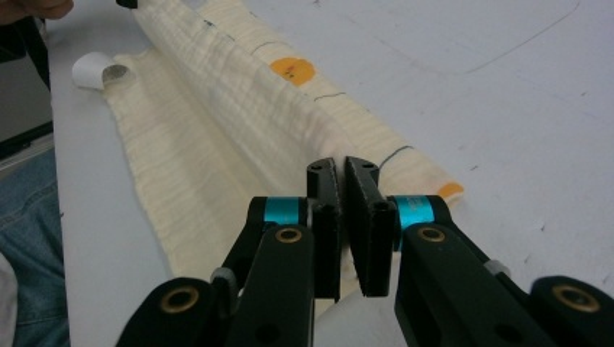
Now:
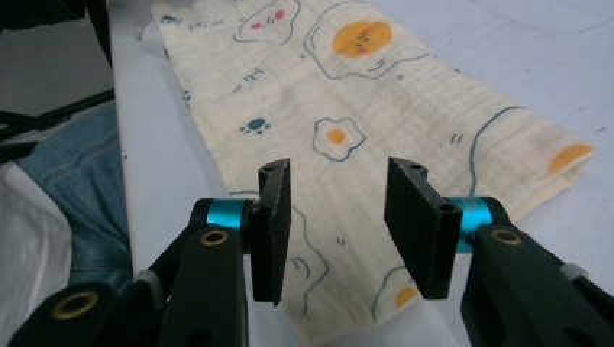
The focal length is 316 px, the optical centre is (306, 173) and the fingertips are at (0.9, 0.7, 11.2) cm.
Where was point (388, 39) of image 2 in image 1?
[311, 76]
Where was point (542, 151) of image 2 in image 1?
[430, 184]
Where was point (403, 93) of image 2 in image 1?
[324, 123]
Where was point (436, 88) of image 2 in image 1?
[351, 122]
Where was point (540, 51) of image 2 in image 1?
[437, 90]
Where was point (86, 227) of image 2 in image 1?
[37, 272]
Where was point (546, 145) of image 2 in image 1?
[433, 180]
